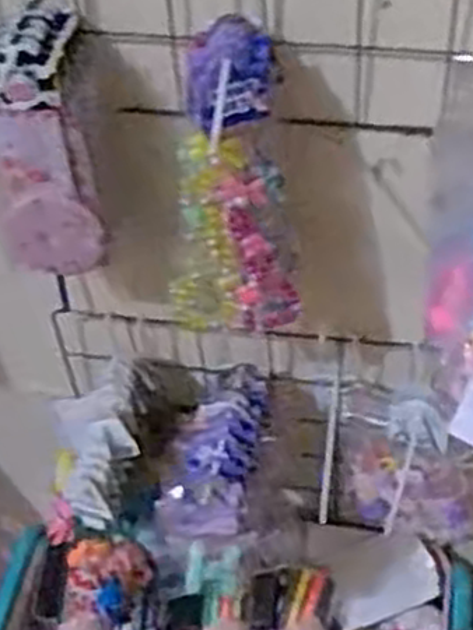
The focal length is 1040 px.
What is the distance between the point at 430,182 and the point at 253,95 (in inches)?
5.93

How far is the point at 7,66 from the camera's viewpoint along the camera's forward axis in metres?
0.599

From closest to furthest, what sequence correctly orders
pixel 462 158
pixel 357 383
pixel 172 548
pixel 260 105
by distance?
1. pixel 260 105
2. pixel 462 158
3. pixel 172 548
4. pixel 357 383

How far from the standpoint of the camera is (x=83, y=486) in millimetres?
741

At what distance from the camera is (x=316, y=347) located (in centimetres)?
80.9

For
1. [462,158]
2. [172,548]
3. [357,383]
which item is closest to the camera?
[462,158]

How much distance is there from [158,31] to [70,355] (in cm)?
31.0

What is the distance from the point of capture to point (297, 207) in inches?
28.08

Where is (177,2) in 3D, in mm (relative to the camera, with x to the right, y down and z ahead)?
(-34, -181, 611)

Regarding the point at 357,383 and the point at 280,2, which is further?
the point at 357,383

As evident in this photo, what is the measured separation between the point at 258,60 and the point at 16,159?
0.165 m

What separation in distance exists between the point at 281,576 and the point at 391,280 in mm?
316

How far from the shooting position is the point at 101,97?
62.7 centimetres

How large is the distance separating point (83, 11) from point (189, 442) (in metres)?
0.319

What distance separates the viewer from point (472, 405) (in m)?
0.566

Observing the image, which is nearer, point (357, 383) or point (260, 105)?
point (260, 105)

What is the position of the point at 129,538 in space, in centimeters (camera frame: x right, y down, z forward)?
(-8.3, 17.5, 81.2)

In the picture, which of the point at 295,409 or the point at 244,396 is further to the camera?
the point at 295,409

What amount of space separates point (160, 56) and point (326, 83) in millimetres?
102

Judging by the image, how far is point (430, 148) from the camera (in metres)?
0.660

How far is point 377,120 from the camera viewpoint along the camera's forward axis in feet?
2.149

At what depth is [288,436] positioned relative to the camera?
2.886 feet

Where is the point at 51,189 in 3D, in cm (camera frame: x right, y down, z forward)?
(-11.5, -7.8, 65.8)
